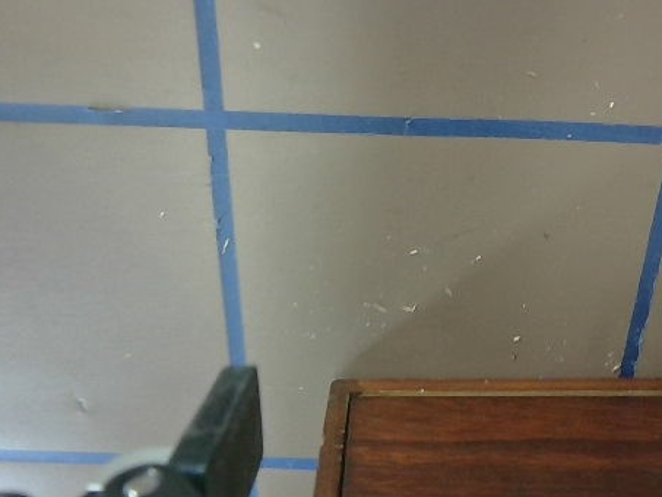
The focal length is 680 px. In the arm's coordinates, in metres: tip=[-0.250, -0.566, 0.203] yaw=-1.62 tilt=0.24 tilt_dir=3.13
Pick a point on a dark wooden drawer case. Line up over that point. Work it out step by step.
Dark wooden drawer case: at (485, 468)
Where the gripper would land: (441, 112)
Error right in the image ≈ 0.020 m
Error up in the image ≈ -0.163 m
Image right, in the arm's axes = (cos(yaw), sin(yaw)) = (cos(-1.62), sin(-1.62)) = (-0.049, -0.999)
Image up, in the arm's axes = (-sin(yaw), cos(yaw)) = (0.999, -0.049)
Move = error right · image right + error up · image up = 0.020 · (-0.049, -0.999) + (-0.163) · (0.999, -0.049) = (-0.164, -0.012) m
Target = tip + move = (-0.250, -0.566) + (-0.164, -0.012) = (-0.414, -0.578) m
Distance to move = √((-0.164)² + (-0.012)²) = 0.164 m
Lined up to begin with (within 0.02 m)? 0.164 ≥ 0.02, so no
